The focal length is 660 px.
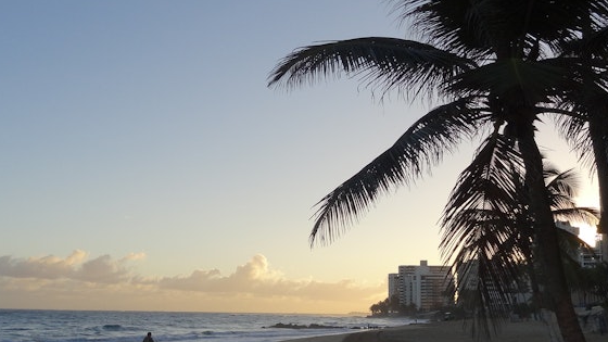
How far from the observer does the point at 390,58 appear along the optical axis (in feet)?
20.7

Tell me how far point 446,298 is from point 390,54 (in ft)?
7.71

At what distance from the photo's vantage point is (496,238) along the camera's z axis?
5.94m

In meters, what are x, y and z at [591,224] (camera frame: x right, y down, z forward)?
(8.91, 1.65, 20.27)

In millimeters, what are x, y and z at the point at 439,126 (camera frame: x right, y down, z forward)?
(1196, -392, 5846)

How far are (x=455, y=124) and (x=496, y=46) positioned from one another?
34.9 inches

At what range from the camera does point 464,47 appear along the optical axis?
6897 mm

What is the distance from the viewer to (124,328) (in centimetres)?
6603

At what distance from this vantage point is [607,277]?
3480 centimetres

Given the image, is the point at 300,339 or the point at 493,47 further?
the point at 300,339

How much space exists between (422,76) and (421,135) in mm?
1124

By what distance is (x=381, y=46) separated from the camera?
6.24m

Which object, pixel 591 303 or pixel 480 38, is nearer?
pixel 480 38

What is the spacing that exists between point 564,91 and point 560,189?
10.0 metres

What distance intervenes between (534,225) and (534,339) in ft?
84.7

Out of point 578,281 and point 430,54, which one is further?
point 578,281

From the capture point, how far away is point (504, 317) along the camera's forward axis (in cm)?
607

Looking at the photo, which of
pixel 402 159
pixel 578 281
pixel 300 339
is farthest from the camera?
pixel 300 339

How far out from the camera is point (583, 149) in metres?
6.66

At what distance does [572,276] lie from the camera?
56.6 ft

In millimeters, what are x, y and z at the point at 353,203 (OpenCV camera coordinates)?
(437, 288, 5822)

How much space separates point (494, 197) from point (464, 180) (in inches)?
12.5

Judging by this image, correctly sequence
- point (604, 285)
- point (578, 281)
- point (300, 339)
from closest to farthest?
point (578, 281) → point (604, 285) → point (300, 339)
